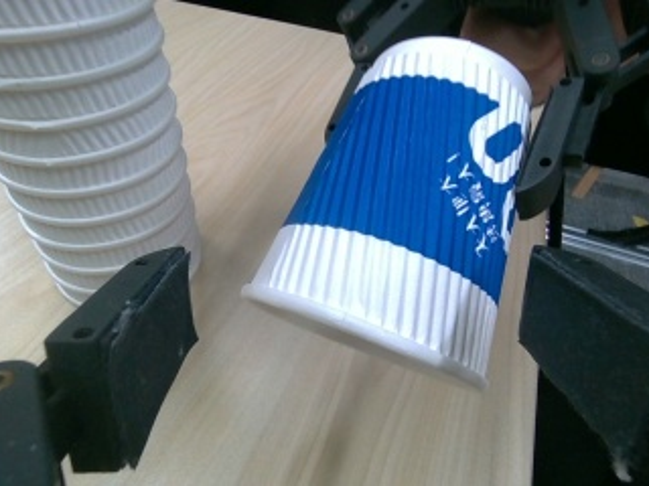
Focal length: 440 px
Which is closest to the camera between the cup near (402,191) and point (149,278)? point (149,278)
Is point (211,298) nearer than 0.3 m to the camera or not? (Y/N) Y
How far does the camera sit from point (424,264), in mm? I'd say 102 mm.
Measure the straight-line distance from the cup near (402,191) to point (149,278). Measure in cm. ~6.2 cm
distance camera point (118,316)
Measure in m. It's roughly 0.069 m from the lens.
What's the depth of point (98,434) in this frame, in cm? Roughly 6.7 cm.
